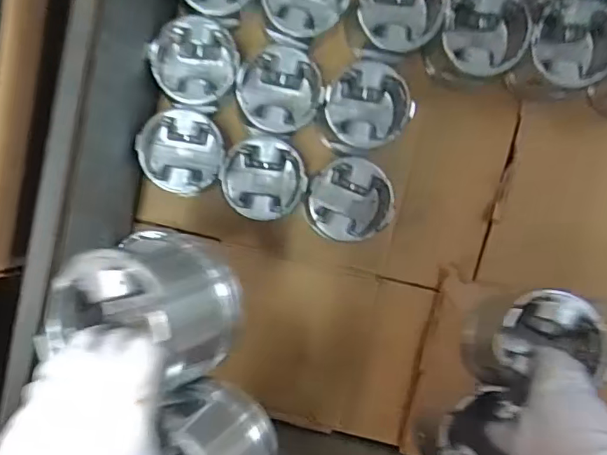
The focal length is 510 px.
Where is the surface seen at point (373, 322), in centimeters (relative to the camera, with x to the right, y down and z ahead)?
(9.9, 14.1, 74.7)

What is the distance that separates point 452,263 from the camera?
753mm

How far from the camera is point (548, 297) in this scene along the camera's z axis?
51.2 cm

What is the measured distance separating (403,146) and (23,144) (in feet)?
1.682

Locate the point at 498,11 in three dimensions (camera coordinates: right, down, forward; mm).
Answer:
(230, -257, 689)

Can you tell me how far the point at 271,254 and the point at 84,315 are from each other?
0.430 m

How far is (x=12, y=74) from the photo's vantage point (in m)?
0.402

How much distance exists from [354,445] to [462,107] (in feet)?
1.648

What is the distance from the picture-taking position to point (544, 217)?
1.018m

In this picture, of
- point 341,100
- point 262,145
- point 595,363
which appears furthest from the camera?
point 341,100

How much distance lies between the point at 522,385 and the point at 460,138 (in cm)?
38.5

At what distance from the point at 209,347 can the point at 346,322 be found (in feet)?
1.523

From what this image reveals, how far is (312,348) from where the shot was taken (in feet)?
2.469

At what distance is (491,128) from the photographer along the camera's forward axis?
0.759 m

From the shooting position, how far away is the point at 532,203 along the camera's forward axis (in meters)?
1.028

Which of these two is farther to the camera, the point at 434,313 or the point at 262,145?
the point at 434,313

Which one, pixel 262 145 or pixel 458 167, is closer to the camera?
pixel 262 145

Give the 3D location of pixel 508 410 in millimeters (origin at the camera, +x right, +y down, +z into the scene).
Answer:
(183, 167, 475)

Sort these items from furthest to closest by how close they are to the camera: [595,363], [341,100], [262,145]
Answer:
[341,100], [262,145], [595,363]

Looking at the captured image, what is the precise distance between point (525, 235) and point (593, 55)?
14.80 inches

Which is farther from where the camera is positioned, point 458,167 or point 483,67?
point 458,167

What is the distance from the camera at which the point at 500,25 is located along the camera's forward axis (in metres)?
0.720

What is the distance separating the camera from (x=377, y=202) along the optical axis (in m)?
0.703
